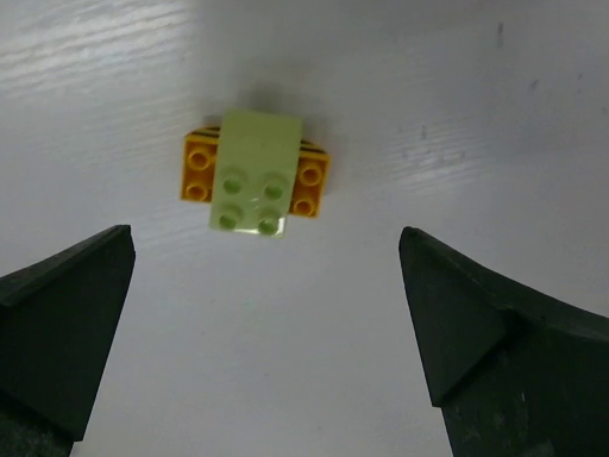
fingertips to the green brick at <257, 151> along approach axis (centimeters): 4
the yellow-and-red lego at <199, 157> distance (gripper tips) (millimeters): 65
